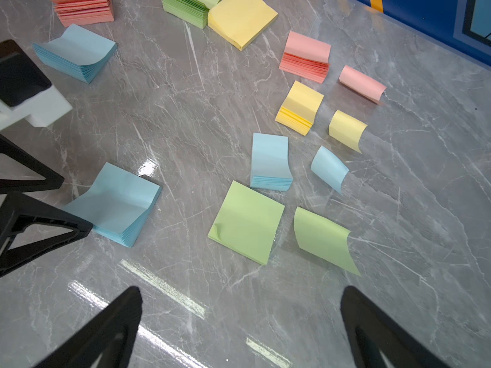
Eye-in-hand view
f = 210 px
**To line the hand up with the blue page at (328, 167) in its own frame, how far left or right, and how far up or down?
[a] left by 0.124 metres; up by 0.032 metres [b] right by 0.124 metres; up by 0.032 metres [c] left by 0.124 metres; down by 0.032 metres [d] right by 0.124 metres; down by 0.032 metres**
[d]

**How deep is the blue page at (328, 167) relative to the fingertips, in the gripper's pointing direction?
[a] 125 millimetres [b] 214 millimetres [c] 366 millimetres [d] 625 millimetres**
[b]

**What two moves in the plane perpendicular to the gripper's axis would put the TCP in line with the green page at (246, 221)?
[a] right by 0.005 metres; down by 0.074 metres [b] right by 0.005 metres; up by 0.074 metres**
[a]

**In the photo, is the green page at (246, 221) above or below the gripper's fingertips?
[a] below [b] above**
[b]

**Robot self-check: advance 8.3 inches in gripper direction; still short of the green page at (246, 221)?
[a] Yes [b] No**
[b]

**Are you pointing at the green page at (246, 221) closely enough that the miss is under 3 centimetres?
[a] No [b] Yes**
[a]

